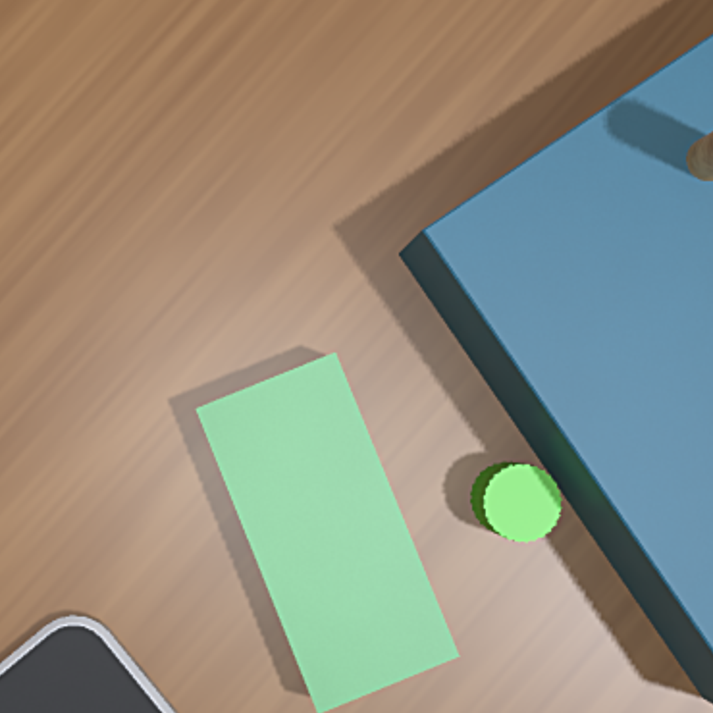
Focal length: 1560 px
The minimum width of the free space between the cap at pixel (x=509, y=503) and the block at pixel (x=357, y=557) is 1.8 centimetres.
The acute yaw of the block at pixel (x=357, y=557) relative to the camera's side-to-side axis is 68 degrees.
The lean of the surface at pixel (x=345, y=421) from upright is 90 degrees.
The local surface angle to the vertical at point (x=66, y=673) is 90 degrees.
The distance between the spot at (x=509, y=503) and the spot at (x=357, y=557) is 3.8 centimetres.
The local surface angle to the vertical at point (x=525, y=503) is 90 degrees.
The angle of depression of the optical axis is 85 degrees.
